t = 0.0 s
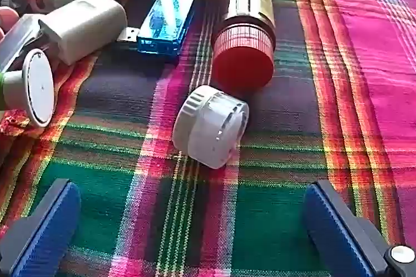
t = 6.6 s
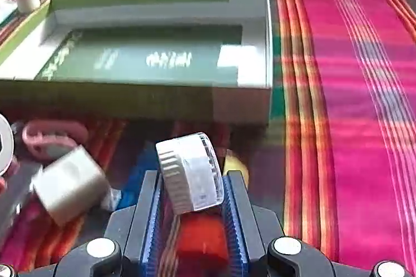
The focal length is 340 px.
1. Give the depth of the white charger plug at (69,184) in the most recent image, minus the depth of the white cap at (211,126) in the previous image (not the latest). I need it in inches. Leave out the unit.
2.6
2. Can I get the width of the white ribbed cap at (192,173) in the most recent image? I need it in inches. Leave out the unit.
0.7
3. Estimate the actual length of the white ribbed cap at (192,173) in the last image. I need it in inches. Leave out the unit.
1.0
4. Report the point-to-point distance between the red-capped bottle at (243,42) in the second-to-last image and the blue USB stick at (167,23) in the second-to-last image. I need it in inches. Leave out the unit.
2.0
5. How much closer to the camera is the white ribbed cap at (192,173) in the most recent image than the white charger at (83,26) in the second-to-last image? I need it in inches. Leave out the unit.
2.3
